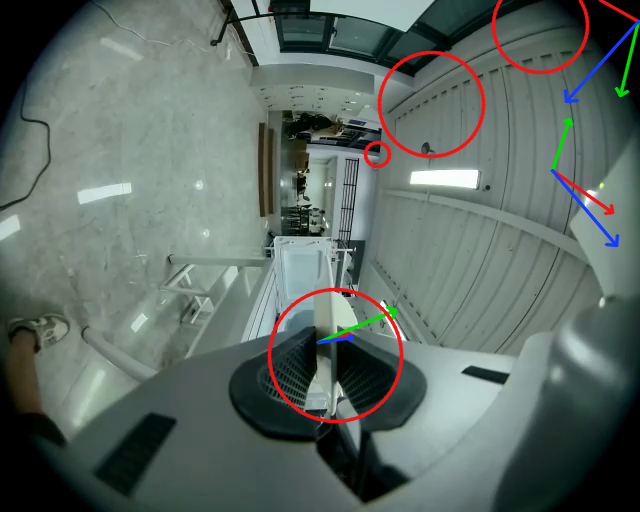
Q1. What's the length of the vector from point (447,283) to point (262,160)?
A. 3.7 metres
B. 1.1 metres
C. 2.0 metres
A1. A. 3.7 metres

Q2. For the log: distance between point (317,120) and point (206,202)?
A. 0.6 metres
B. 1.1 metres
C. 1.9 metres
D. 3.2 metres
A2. D. 3.2 metres

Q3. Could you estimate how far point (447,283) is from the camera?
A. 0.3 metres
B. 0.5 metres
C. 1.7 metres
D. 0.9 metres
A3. C. 1.7 metres

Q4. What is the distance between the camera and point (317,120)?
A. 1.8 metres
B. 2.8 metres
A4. B. 2.8 metres

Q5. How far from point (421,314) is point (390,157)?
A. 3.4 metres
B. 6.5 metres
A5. A. 3.4 metres

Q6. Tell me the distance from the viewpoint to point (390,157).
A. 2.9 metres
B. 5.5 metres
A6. A. 2.9 metres

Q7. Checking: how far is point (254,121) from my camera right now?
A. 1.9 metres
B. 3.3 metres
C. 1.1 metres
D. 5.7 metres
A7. A. 1.9 metres

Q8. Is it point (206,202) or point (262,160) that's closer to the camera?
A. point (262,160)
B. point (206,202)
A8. B. point (206,202)

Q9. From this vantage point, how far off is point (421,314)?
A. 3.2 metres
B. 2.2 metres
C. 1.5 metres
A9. B. 2.2 metres

